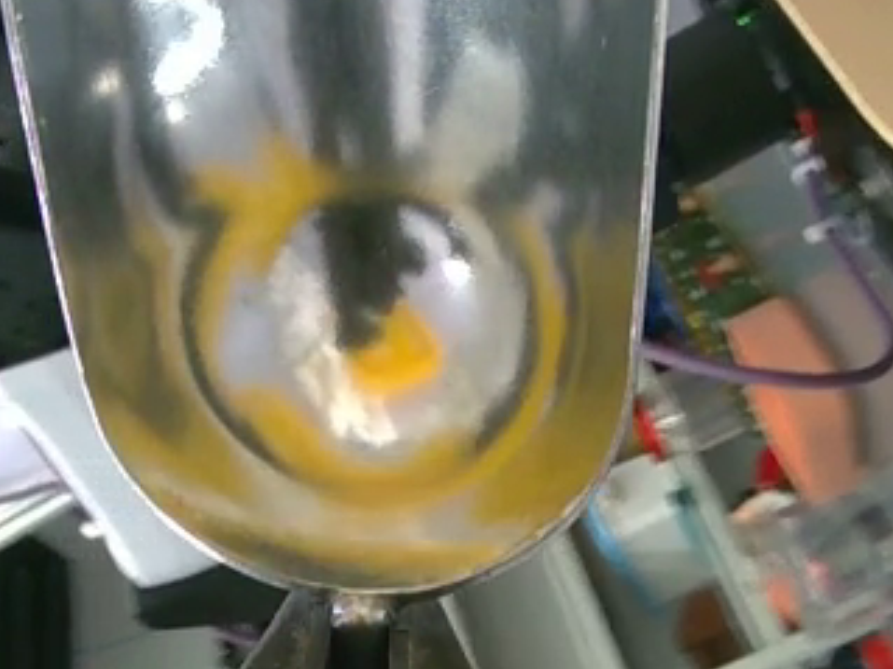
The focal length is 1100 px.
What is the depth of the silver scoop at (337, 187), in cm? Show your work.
Actual size ≈ 6.3 cm
Endpoints: (40, 187), (645, 187)
Size in the image = 645 - 40 = 605 px
Depth = focal length × actual size / size in the image = 1100 × 6.3 / 605 = 11.5 cm
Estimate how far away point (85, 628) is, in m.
3.355
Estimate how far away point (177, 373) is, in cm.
12.1
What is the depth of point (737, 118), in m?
0.454
